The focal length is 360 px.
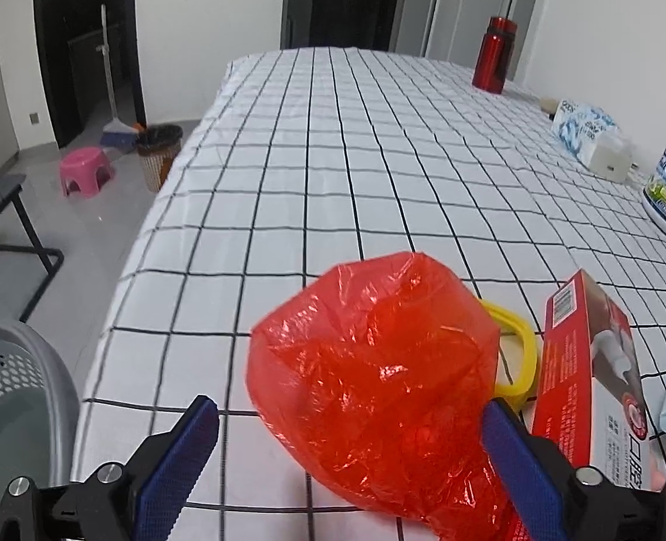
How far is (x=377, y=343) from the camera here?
0.110 meters

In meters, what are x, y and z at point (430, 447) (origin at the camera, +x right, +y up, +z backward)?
(0.031, -0.056, -0.101)

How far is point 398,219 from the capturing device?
279 millimetres

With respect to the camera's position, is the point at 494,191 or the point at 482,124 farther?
the point at 482,124

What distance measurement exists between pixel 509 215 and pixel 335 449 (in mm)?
282

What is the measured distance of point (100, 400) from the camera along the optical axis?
0.152m

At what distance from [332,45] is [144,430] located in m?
3.701

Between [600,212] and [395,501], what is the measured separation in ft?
1.386

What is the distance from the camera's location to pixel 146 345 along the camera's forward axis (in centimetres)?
18.0

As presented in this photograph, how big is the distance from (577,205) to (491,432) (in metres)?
0.369

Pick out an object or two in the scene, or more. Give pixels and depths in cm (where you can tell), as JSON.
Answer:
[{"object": "yellow ring", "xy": [517, 350]}, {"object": "crumpled red plastic bag", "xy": [379, 397], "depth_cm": 10.2}]

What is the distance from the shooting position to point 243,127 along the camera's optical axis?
389 mm

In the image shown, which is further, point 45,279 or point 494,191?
point 45,279

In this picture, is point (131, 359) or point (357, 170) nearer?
point (131, 359)

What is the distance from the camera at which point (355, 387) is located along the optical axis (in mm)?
104

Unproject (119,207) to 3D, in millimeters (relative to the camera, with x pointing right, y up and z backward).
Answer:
(-1028, 323, -1504)

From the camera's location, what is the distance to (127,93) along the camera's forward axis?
6.370 ft

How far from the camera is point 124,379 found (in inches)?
6.43
